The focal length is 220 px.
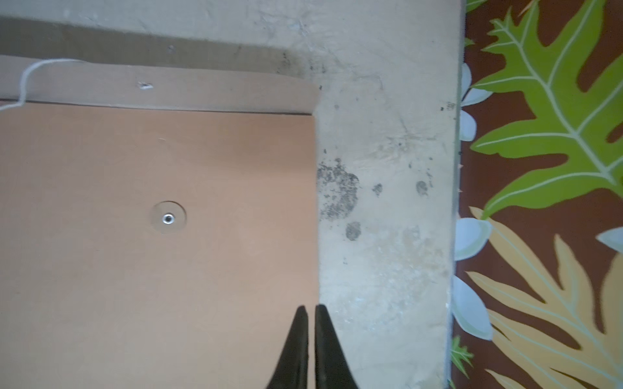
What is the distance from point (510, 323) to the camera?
0.263 meters

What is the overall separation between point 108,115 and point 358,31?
219 millimetres

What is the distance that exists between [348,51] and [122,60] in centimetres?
18.1

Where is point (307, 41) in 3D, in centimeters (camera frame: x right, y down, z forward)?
(-0.3, -12.6, 19.5)

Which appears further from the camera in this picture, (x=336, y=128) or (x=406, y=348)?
(x=406, y=348)

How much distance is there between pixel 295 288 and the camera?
0.211m

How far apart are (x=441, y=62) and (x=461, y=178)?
0.162 metres

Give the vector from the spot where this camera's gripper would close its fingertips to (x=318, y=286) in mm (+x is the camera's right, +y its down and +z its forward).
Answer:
(8, 36, 125)

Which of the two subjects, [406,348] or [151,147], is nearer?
[151,147]

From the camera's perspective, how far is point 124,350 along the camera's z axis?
0.168 m

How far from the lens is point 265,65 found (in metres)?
0.185

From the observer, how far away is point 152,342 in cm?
17.4

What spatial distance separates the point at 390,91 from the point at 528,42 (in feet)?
0.537

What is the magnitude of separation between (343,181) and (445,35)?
194 millimetres

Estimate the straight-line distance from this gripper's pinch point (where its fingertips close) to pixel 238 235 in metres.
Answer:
0.115

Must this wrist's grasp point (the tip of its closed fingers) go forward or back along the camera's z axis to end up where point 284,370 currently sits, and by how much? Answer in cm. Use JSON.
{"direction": "back", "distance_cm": 3.3}

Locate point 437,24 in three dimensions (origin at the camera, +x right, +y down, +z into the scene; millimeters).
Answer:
(139, -173, 238)

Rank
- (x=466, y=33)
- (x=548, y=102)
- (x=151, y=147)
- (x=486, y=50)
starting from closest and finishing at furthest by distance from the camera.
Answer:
(x=151, y=147)
(x=548, y=102)
(x=486, y=50)
(x=466, y=33)

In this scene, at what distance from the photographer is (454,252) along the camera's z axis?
0.337 m

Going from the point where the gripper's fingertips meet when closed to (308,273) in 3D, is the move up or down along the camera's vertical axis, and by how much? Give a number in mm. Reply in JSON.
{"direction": "down", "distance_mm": 22}

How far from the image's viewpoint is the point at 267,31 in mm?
183

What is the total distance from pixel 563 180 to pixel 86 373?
44.9 cm

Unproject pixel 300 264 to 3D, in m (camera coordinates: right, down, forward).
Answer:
(-0.010, 0.063, 0.210)

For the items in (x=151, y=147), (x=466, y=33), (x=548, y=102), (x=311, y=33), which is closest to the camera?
(x=151, y=147)

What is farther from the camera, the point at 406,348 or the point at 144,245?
the point at 406,348

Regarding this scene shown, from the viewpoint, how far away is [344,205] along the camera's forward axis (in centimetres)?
22.1

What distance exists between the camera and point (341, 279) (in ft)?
0.745
